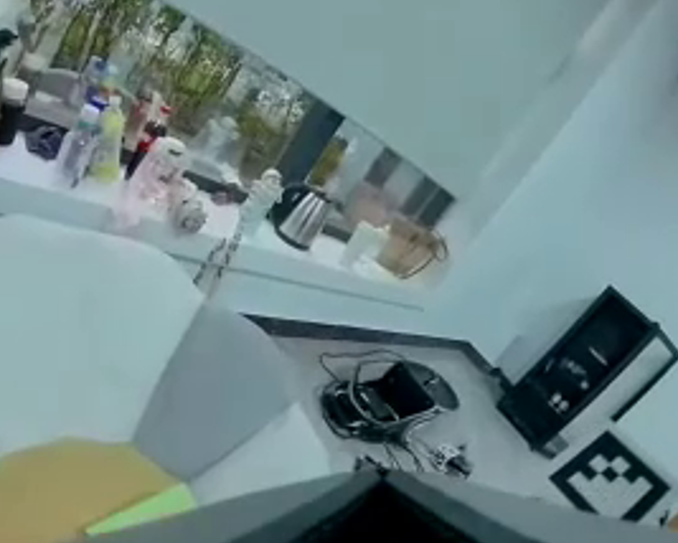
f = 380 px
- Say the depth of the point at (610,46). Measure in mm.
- around 1527 millimeters
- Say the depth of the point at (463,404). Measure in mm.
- around 2111 millimeters
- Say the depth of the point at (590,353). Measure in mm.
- around 2051 millimeters
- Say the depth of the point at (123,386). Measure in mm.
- around 652 millimeters
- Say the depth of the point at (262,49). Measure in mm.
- around 1047 millimeters
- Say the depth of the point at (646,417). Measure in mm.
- around 1956 millimeters
